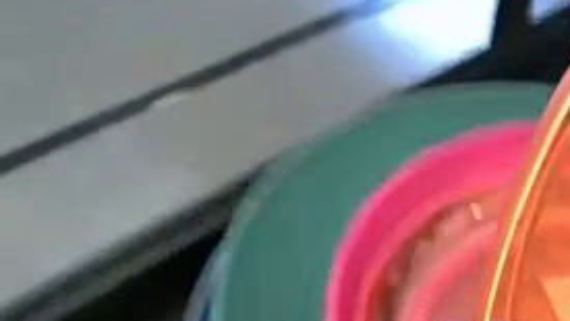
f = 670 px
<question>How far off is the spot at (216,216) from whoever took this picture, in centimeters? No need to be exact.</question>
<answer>Approximately 29 centimeters.</answer>
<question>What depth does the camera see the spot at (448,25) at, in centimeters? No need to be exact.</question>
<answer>213 centimeters.</answer>
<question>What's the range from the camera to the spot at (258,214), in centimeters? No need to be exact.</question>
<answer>Around 25 centimeters.</answer>
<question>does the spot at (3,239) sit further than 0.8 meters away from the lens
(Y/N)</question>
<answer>Y</answer>
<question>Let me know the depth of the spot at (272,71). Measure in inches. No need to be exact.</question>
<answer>Close to 76 inches.</answer>
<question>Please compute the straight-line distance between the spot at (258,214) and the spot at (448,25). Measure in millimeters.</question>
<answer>My estimate is 2001 millimeters.</answer>
